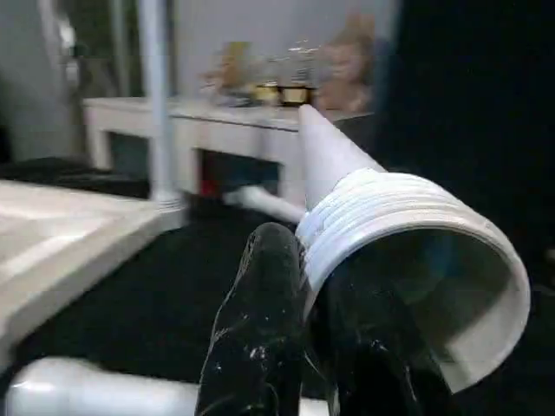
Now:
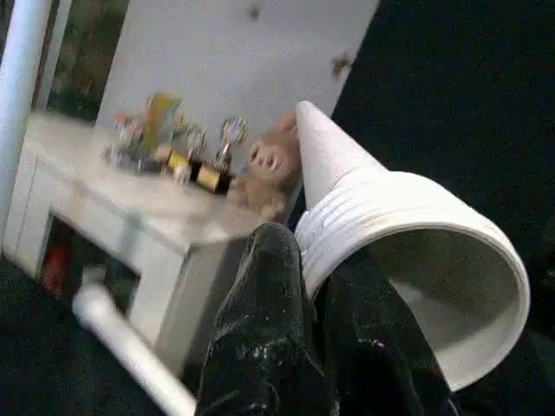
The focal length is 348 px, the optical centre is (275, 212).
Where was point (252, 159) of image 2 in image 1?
[331, 62]
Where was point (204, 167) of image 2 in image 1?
[290, 86]
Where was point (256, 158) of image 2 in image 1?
[334, 60]
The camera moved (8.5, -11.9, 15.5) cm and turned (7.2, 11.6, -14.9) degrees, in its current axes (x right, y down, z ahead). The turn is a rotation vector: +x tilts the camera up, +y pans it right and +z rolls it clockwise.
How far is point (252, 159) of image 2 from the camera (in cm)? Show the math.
Same point in image 1: (331, 62)
Lens distortion: small
Corrected for the turn = (331, 62) rotated by (-7.2, -11.6, 14.9) degrees = (289, 123)
Parallax in x = 289 - 252 = 37 px
Pixels from centre = 289 - 275 = 14 px
Depth = (focal length · move right - pixels from centre · move ahead) / parallax = (348 · 8.5 - 14 · 15.5) / 37 = (2958 - 217) / 37 = 2741 / 37 = 74.1 cm
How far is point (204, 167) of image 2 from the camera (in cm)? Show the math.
Same point in image 1: (290, 86)
Lens distortion: small
Corrected for the turn = (290, 86) rotated by (-7.2, -11.6, 14.9) degrees = (246, 132)
Parallax in x = 246 - 204 = 42 px
Pixels from centre = 246 - 275 = -29 px
Depth = (focal length · move right - pixels from centre · move ahead) / parallax = (348 · 8.5 - (-29) · 15.5) / 42 = (2958 - (-449.5)) / 42 = 3407.5 / 42 = 81.1 cm
